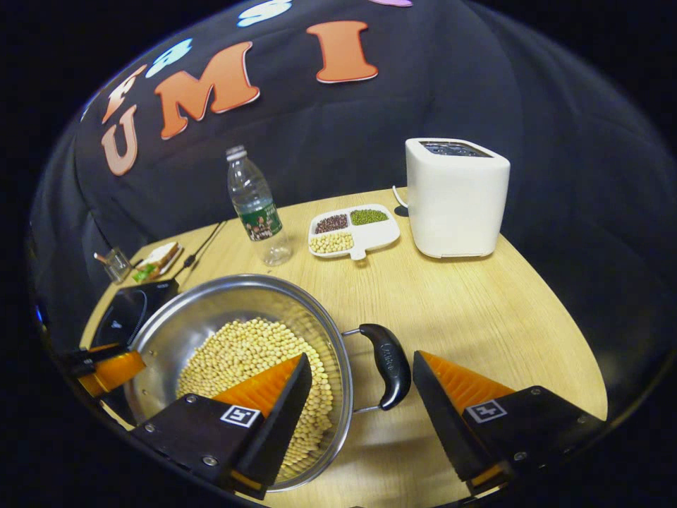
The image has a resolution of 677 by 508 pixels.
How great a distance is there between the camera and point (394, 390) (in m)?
0.121

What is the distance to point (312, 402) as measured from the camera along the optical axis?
0.528ft

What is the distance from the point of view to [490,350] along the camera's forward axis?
172mm

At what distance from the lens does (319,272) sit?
0.341 meters

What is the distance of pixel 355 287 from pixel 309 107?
0.545 m

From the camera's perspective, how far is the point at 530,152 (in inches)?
15.97

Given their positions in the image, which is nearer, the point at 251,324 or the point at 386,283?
the point at 251,324

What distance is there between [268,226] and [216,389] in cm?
26.9

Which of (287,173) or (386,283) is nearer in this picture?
(386,283)

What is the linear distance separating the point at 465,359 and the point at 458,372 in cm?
10.5

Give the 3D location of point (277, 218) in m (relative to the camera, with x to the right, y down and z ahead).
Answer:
(-0.099, -0.065, 0.350)

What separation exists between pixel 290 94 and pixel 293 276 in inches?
21.38

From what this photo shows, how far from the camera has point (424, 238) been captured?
0.953ft

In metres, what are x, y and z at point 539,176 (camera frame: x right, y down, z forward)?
(0.565, -0.261, 0.411)

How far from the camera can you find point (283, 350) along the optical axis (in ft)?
0.715

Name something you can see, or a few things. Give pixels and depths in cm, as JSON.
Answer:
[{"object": "steel pot", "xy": [215, 310], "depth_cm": 24.9}, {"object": "white toaster", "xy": [458, 197], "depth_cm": 23.1}]

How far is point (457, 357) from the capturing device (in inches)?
7.08

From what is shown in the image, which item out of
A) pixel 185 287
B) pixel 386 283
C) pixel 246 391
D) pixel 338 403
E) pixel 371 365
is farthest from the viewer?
pixel 185 287
